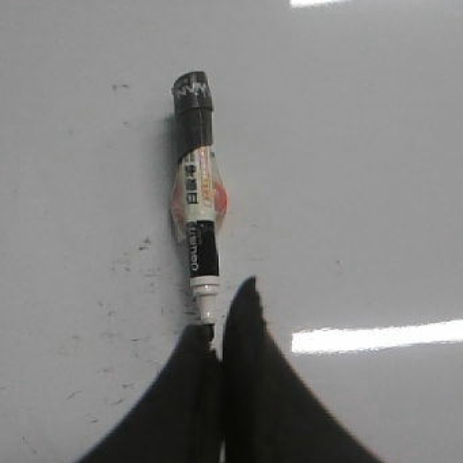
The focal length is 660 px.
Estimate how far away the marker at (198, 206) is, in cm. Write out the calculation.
Physical size ≈ 12.4 cm
Endpoints: (198, 71), (198, 314)
Size in pixels = 314 − 71 = 243 px
Depth = focal length × physical size ÷ size in pixels = 660 × 12.4 ÷ 243 = 33.7 cm
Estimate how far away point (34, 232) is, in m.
0.35
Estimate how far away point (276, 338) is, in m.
0.34
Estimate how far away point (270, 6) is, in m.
0.38
